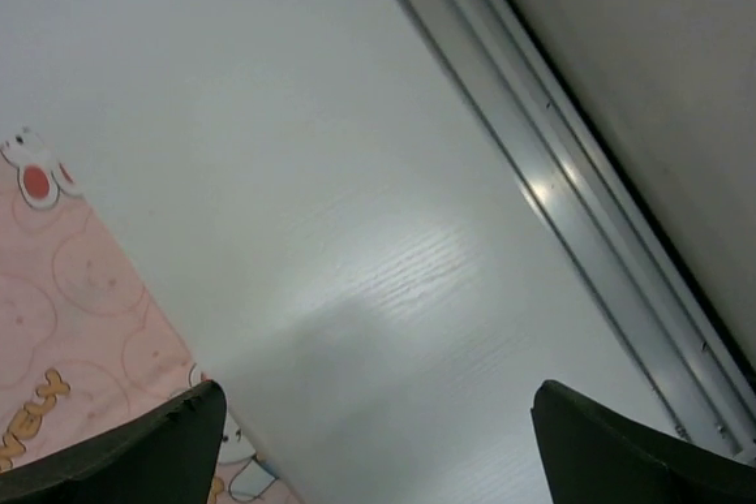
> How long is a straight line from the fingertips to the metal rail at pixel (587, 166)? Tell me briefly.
Estimated at 29.3cm.
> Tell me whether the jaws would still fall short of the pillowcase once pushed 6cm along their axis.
Yes.
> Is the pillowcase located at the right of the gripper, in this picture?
No.
